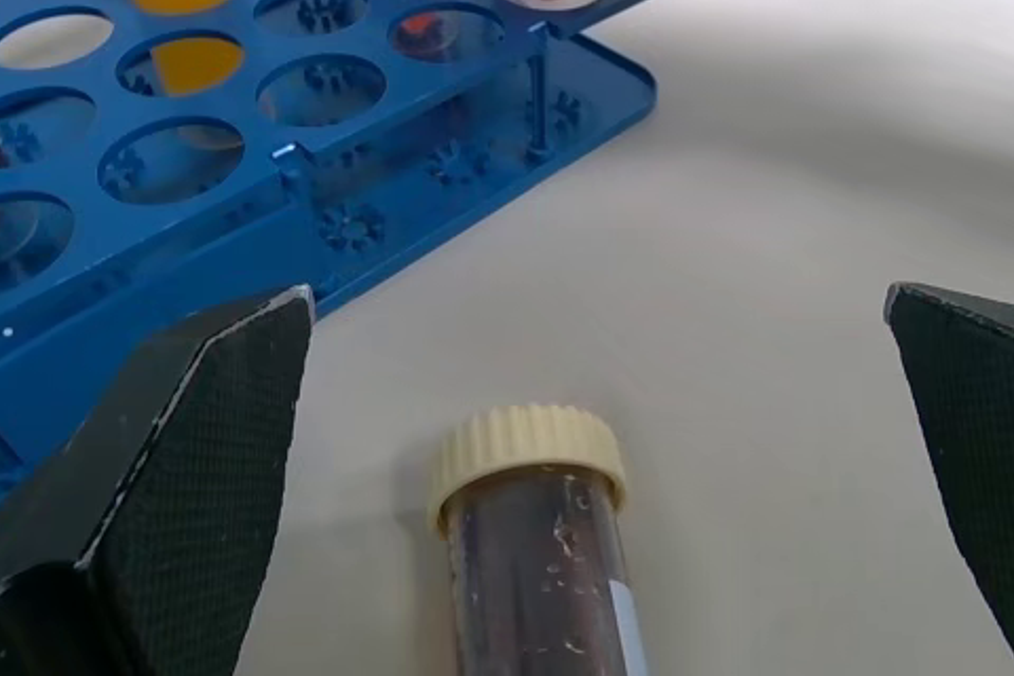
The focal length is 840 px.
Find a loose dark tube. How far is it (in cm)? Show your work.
Position in the image: (537, 586)
Edge pixels: (452, 591), (624, 569)
Span in the image = √((624 − 452)² + (591 − 569)²) = 173 px
Physical span ≈ 2.7 cm
Depth = focal length × physical span / span in the image = 840 × 2.7 / 173 = 13.1 cm
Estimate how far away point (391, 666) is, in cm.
14.0
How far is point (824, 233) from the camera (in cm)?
21.2
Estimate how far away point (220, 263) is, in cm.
16.7
